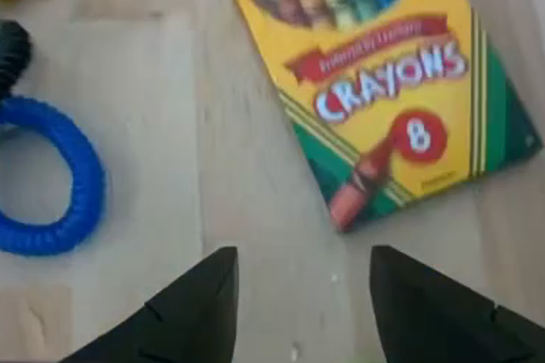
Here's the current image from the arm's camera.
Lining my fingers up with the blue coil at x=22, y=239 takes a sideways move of 3.4 in left.
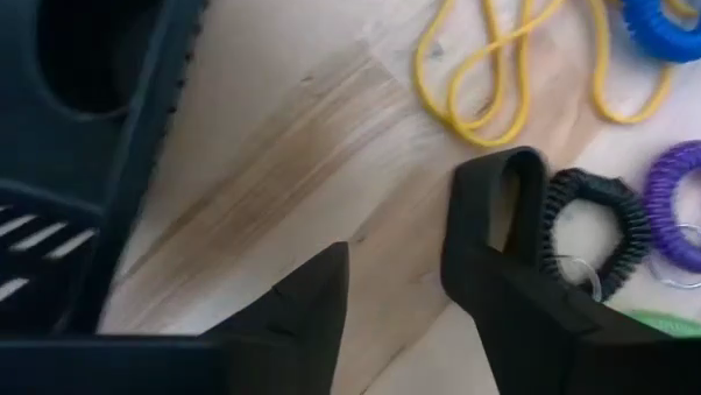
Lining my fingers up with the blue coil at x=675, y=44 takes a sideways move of 3.5 in right.
